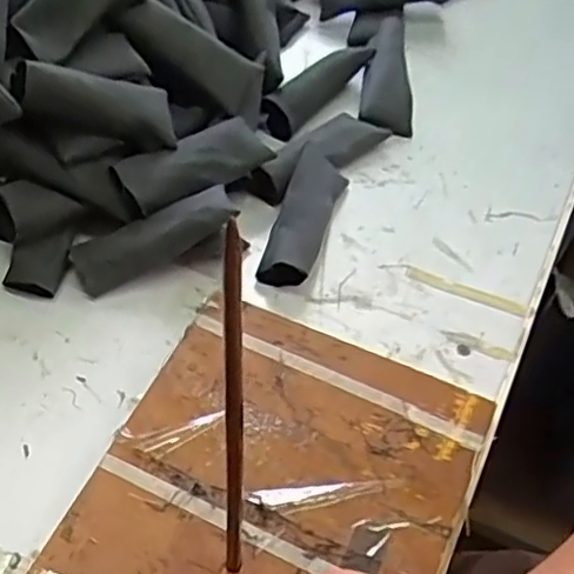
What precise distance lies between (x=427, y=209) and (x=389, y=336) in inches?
4.75

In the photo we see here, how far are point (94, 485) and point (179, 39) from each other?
0.316 meters

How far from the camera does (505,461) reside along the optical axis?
0.980 metres

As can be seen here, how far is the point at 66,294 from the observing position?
462 millimetres

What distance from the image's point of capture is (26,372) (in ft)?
1.379

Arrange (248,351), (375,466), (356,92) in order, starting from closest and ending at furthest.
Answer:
(375,466), (248,351), (356,92)

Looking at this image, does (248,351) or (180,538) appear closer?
(180,538)

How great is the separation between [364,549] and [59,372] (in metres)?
0.204

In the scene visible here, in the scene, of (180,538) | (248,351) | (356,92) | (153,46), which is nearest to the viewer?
(180,538)

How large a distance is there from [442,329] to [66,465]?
24.4 centimetres

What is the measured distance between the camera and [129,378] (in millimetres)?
424

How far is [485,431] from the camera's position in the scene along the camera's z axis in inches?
16.25

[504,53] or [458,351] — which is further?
[504,53]

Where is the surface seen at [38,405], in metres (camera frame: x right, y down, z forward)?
(-0.146, 0.069, 0.405)

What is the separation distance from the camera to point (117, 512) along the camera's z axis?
1.171 ft

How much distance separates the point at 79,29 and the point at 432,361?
0.298 m

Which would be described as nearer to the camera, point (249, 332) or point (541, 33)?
point (249, 332)

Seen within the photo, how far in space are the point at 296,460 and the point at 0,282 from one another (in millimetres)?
232

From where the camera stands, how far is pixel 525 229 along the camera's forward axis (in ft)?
1.733

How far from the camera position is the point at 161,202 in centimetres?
47.1

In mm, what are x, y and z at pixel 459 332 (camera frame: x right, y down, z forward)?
(104, 30, 470)

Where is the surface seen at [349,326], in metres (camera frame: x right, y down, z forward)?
(0.038, 0.026, 0.465)

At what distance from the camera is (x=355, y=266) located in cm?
49.9
